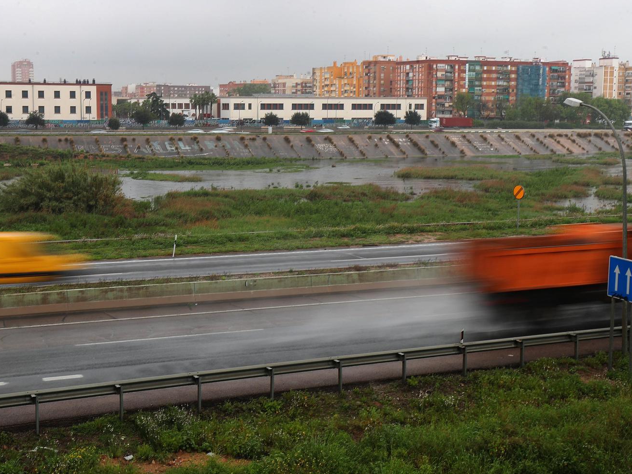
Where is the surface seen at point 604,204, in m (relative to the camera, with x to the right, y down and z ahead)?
(19.74, -2.26, 52.37)

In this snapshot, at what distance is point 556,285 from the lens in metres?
20.1

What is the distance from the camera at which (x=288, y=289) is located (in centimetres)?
2392

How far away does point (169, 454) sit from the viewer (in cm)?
1184

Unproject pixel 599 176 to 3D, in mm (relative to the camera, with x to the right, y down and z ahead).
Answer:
(26795, -5768, 72138)

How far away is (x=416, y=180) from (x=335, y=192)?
1698cm

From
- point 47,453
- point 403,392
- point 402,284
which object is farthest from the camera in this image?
point 402,284

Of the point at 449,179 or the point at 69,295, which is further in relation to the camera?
the point at 449,179

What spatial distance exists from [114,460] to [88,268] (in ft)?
55.2

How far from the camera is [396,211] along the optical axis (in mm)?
45349

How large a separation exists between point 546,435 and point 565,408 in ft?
4.45

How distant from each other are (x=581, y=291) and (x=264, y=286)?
9.41 meters

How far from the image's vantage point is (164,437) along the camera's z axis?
1221cm

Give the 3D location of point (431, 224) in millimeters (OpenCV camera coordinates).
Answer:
(6095, -666, 39763)

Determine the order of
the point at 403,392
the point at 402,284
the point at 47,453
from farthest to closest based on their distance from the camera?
the point at 402,284 > the point at 403,392 > the point at 47,453

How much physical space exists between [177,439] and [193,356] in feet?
16.3

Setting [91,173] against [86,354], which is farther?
[91,173]

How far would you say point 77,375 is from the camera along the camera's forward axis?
1549cm

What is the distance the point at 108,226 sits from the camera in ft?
123

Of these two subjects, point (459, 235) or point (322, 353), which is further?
point (459, 235)

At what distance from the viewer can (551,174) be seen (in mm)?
72361

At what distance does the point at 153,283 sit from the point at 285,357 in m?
7.91

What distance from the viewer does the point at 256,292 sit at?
2352 centimetres
